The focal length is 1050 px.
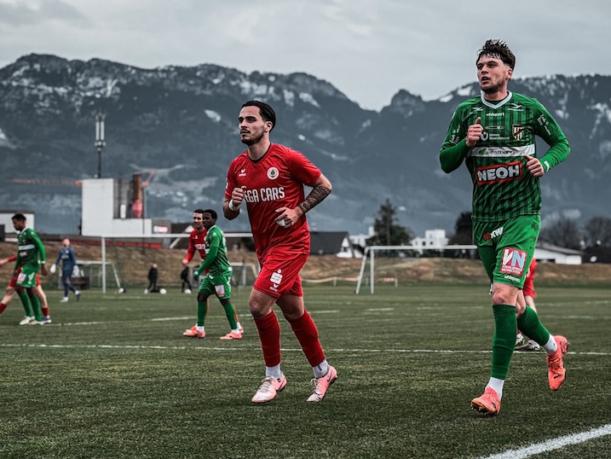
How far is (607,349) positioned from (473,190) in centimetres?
625

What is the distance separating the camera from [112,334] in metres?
16.5

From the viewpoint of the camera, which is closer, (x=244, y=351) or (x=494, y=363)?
(x=494, y=363)

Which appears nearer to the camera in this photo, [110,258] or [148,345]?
[148,345]

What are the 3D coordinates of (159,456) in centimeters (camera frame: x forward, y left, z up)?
(541, 75, -117)

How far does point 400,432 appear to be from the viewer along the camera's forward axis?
6.15m

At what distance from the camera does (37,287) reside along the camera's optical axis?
19876 mm

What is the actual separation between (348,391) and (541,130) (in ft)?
8.39

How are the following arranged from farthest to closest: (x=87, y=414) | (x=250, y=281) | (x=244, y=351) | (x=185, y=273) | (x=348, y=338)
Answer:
(x=250, y=281)
(x=185, y=273)
(x=348, y=338)
(x=244, y=351)
(x=87, y=414)

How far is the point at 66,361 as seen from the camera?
11237 millimetres

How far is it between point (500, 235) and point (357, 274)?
70771 millimetres

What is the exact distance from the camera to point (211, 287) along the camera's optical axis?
16733 mm

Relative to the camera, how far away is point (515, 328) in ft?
23.4

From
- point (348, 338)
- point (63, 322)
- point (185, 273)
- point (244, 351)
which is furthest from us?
point (185, 273)

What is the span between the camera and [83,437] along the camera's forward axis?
6.05 metres

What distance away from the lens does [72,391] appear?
834cm

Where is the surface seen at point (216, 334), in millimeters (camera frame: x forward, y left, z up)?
(16948, 1433, -1689)

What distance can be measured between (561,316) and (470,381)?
15281 mm

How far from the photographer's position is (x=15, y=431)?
6.31 metres

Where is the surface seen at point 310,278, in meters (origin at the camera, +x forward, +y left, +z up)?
(76.67, -0.37, -3.58)

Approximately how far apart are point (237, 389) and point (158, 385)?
75 centimetres

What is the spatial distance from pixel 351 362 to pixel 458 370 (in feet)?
4.67

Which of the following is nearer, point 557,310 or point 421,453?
point 421,453
